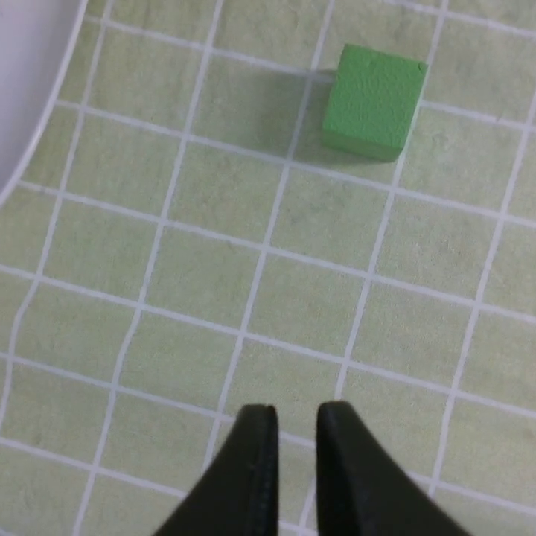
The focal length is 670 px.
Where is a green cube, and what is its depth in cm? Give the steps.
Position in the image: (377, 88)
Edges: (359, 154), (386, 53)
Apparent size = √((386 − 359)² + (154 − 53)²) = 105 px
True size ≈ 4.2 cm
Distance = focal length × true size / apparent size = 670 × 4.2 / 105 = 26.8 cm
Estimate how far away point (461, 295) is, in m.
0.302
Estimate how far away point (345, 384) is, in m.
0.305
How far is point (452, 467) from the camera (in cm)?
30.1
